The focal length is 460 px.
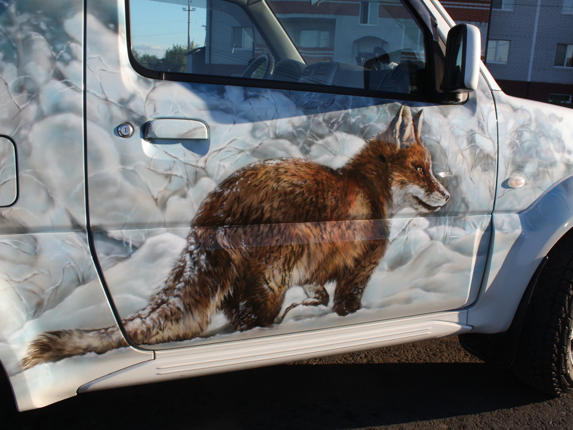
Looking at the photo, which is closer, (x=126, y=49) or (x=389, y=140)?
(x=126, y=49)

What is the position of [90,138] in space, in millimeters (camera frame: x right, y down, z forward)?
(-616, -239, 1437)

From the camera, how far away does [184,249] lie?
157 cm

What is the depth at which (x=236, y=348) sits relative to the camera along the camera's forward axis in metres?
1.70

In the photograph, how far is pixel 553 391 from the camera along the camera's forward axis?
7.44ft

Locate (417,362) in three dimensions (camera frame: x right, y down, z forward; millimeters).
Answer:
(752, 851, 2641)

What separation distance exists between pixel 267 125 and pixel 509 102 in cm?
112

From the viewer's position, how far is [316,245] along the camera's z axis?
1.74 metres

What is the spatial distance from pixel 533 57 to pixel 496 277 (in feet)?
102

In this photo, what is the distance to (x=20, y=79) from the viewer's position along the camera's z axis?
1.37 metres

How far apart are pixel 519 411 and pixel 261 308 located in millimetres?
1457

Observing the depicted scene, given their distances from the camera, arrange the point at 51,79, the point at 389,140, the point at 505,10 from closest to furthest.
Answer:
the point at 51,79 → the point at 389,140 → the point at 505,10

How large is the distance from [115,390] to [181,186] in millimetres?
1348

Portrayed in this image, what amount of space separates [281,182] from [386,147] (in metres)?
0.46

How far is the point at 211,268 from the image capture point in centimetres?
161

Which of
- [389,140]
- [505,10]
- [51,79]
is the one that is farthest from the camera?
[505,10]

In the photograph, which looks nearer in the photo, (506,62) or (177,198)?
(177,198)

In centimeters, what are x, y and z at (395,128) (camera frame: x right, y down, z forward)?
(43, -34, 181)

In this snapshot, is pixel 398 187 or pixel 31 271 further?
pixel 398 187

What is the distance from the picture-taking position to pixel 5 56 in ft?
4.45

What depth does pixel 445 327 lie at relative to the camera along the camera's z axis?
203cm

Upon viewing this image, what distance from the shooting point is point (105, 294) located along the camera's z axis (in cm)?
151

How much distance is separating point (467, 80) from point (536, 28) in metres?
31.5
